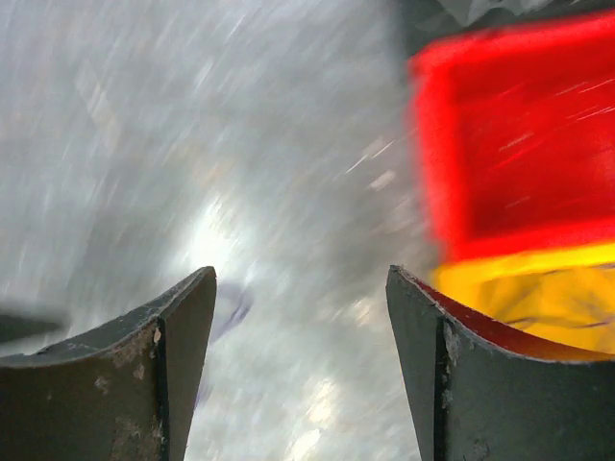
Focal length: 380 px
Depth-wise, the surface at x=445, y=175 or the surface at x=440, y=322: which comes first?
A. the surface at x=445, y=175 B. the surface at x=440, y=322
B.
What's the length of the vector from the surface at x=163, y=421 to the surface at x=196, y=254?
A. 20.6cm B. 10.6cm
A.
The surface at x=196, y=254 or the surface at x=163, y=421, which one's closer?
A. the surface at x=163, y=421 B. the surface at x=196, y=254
A.
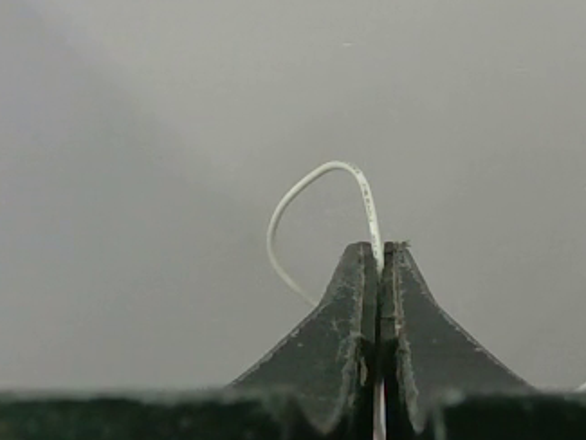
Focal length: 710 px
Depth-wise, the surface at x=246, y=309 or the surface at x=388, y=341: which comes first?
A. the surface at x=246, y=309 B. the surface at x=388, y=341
B.
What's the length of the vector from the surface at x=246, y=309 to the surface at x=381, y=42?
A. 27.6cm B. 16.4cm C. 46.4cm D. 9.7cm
A.
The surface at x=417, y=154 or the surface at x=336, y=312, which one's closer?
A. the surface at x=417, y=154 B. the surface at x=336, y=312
B.
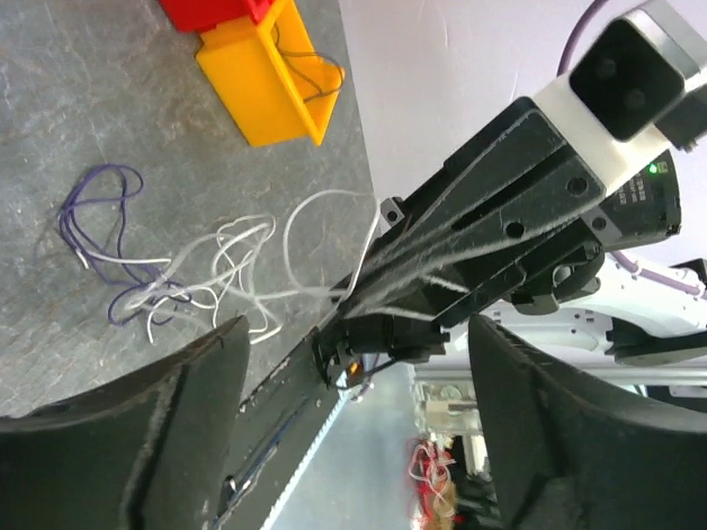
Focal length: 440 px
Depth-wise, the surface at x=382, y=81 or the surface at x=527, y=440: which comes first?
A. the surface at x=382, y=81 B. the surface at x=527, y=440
B.
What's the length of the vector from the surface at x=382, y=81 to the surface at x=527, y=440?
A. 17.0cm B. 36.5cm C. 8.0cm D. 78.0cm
D.
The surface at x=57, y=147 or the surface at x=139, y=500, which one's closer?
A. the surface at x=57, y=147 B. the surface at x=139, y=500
B.
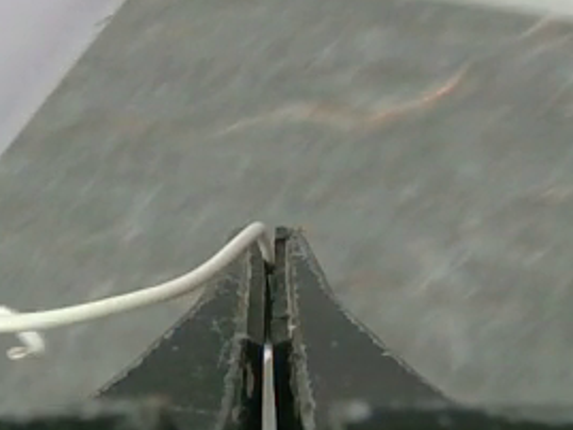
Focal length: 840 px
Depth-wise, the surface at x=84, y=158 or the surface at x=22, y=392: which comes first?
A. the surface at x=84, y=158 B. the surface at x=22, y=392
B.
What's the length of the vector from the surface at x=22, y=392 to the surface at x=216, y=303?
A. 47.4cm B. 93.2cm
A.
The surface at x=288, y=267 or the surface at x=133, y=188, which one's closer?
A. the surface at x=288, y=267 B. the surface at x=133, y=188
A.
